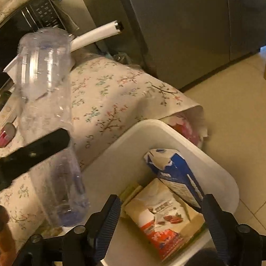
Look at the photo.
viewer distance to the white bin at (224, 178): 19 cm.
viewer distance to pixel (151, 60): 52 cm.
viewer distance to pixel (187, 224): 30 cm.
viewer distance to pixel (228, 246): 5 cm.
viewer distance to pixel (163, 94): 29 cm.
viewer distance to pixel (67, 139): 14 cm.
